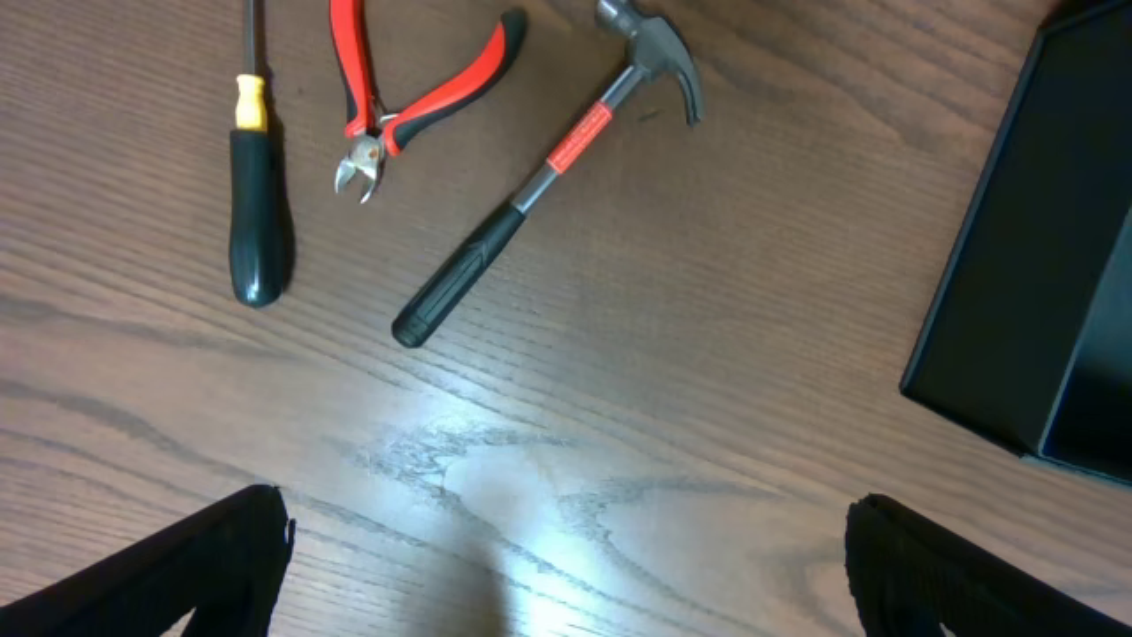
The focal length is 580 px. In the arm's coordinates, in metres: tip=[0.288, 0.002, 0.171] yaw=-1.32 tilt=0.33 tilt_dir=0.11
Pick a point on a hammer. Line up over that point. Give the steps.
Hammer: at (658, 52)
Spot straight below the gripper: (548, 339)
Offset right in the picture ≈ 0.047 m
Offset up in the picture ≈ 0.129 m
Picture right, in the arm's axes = (cos(yaw), sin(yaw)) = (cos(-1.32), sin(-1.32)) = (0.248, -0.969)
Picture up, in the arm's axes = (-sin(yaw), cos(yaw)) = (0.969, 0.248)
Move = offset right * picture right + offset up * picture up = 0.047 * (0.248, -0.969) + 0.129 * (0.969, 0.248) = (0.137, -0.014) m
New position = tip + move = (0.288, 0.002) + (0.137, -0.014) = (0.425, -0.012) m
Length of the move = sqrt(0.137^2 + (-0.014)^2) = 0.138 m
Lined up already (within 0.02 m)? 0.138 >= 0.02, so no
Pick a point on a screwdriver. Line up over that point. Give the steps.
Screwdriver: at (257, 245)
Spot straight below the gripper: (548, 339)
Offset right in the picture ≈ -0.127 m
Offset up in the picture ≈ 0.044 m
Picture right, in the arm's axes = (cos(yaw), sin(yaw)) = (cos(-1.32), sin(-1.32)) = (0.248, -0.969)
Picture up, in the arm's axes = (-sin(yaw), cos(yaw)) = (0.969, 0.248)
Move = offset right * picture right + offset up * picture up = -0.127 * (0.248, -0.969) + 0.044 * (0.969, 0.248) = (0.011, 0.134) m
New position = tip + move = (0.288, 0.002) + (0.011, 0.134) = (0.299, 0.136) m
Length of the move = sqrt(0.011^2 + 0.134^2) = 0.134 m
Lined up already (within 0.02 m)? 0.134 >= 0.02, so no
